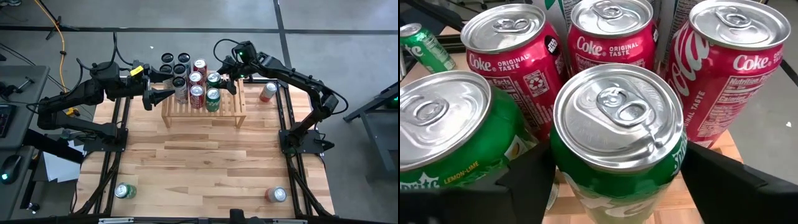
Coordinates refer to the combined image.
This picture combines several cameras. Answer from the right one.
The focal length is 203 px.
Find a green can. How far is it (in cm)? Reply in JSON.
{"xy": [617, 143], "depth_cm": 7.6}
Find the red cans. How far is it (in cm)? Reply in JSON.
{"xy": [512, 62], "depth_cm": 12.2}
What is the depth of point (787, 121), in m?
1.337
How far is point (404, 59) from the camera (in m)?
0.577
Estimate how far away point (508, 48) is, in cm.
11.7
